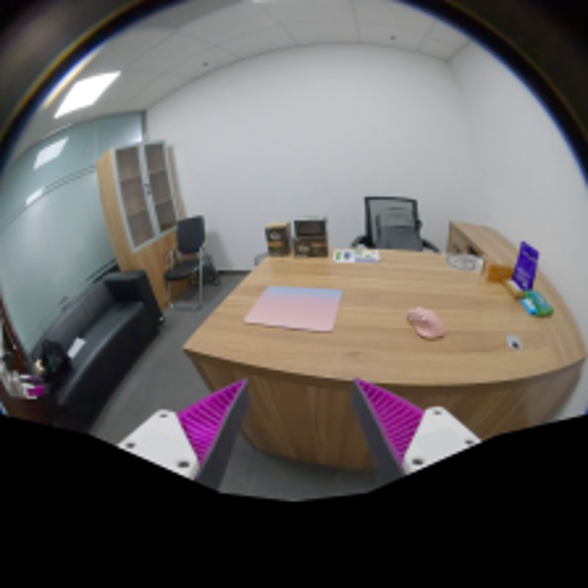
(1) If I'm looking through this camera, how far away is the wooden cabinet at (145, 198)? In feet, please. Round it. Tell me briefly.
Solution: Relative to the camera, the wooden cabinet at (145, 198) sits at a depth of 6 ft.
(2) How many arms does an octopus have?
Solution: Eight arms
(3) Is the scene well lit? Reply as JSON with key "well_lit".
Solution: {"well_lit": true}
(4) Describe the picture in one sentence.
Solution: A wide fisheye view shows an office with a curved wooden desk, a few small items on it, chairs, a black sofa and a tall cabinet, with two gripper fingers in the foreground.
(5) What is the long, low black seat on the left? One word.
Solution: Sofa
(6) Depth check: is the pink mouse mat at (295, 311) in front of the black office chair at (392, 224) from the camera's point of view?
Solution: yes
